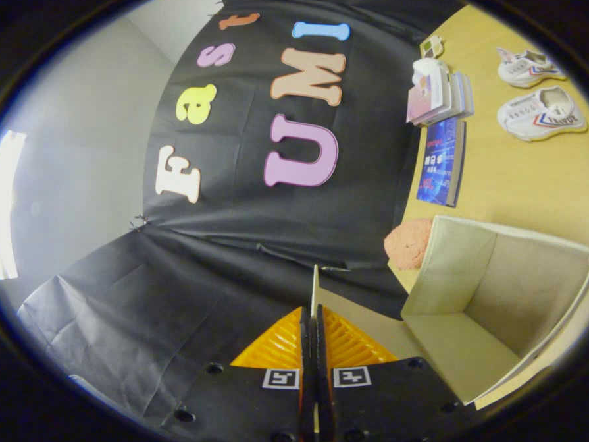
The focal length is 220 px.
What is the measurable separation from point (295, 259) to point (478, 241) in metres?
0.764

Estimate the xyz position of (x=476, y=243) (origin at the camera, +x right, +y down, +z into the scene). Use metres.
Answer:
(0.293, 0.041, 0.258)

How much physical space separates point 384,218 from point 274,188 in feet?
1.624

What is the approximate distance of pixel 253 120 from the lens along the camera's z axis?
0.849 meters

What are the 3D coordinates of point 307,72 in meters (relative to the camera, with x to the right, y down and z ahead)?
(0.041, -0.756, 0.742)

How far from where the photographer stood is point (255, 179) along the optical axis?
921 millimetres

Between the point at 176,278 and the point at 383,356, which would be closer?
the point at 383,356

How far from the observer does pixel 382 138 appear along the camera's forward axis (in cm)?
77.7

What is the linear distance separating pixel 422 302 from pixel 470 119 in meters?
0.532

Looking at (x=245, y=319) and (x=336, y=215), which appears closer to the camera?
(x=245, y=319)

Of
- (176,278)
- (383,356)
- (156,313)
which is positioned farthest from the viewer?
(176,278)

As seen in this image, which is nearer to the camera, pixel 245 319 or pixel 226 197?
pixel 245 319

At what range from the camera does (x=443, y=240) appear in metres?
0.267

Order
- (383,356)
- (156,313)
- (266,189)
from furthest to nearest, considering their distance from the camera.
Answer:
1. (266,189)
2. (156,313)
3. (383,356)

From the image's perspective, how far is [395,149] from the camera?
2.560 feet

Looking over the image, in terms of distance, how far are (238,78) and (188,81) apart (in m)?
0.333

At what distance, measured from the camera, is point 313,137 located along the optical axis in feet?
2.718

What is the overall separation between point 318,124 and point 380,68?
17.83 inches

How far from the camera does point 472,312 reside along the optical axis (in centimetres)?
25.9

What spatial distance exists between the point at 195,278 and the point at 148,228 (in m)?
0.576

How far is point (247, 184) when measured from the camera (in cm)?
93.4

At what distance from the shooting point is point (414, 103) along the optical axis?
0.531 meters

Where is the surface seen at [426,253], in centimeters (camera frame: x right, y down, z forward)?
(20.0, 5.6, 28.1)
